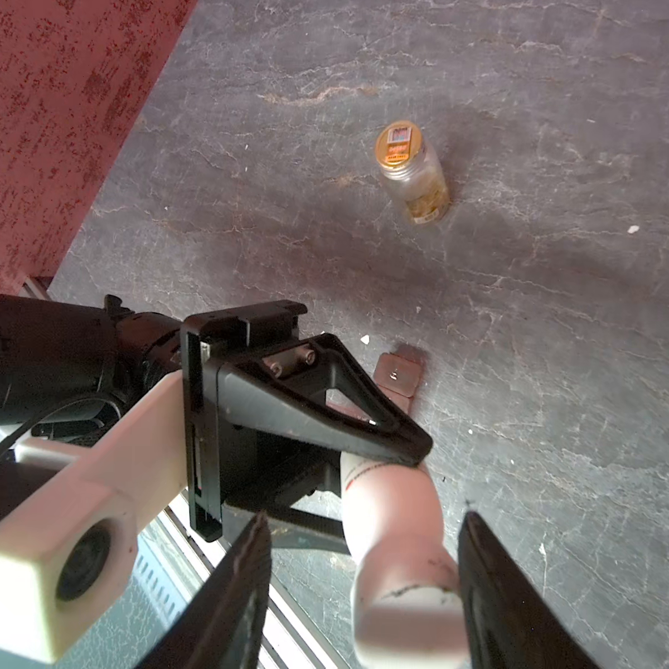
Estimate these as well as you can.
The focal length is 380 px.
Q: Teleop check — nudging the hand 13 centimetres forward, would it still be short of the small amber bottle @ (406, 159)? Answer in JSON.
A: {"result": true}
Q: For alignment with the white bottle @ (406, 600), what lateral step should the arm take? Answer in cm. Answer in JSON. Use signs: + is right.
A: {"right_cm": 1.2}
Q: What is the two-direction offset between the gripper axis and the small amber bottle @ (406, 159)? Answer in cm. Answer in JSON. Count right and down as positive.
A: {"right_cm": 4.0, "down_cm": -6.5}
Q: Where along the depth axis is the white bottle @ (406, 600), counting from the camera? Answer in cm. Answer in JSON.
A: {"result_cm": 8.9}
